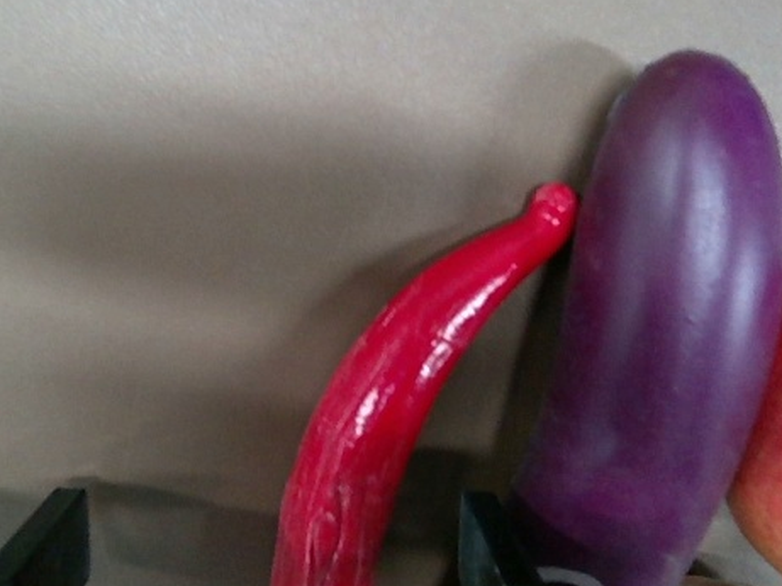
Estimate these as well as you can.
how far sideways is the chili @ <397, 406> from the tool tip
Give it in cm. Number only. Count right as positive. +2.7
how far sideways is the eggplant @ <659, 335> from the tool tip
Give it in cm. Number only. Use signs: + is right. +7.4
